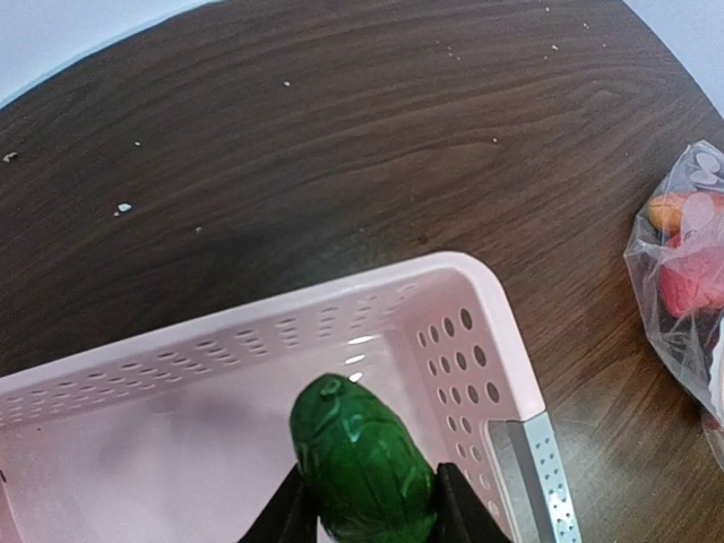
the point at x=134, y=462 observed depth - 15.9 centimeters
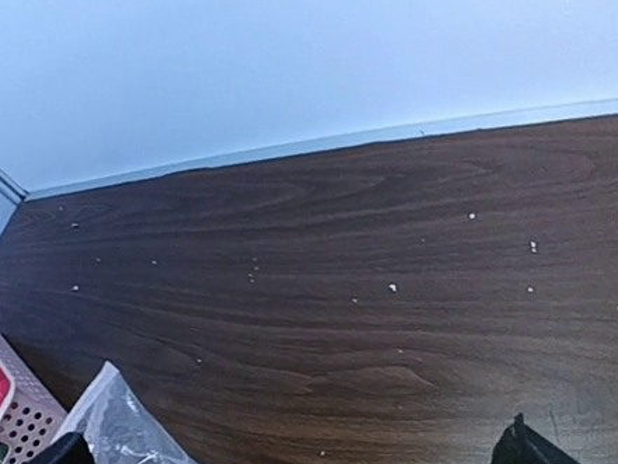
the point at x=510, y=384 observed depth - 28.3 centimeters
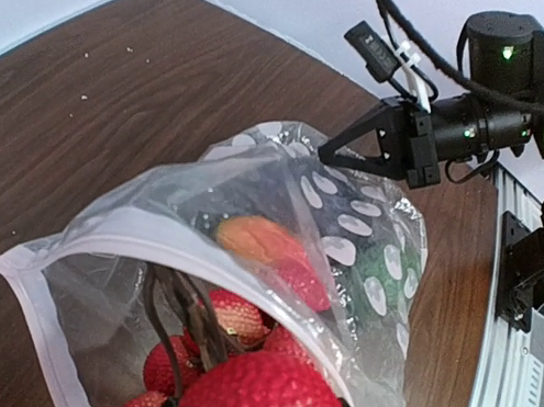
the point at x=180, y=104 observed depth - 41.2 centimeters
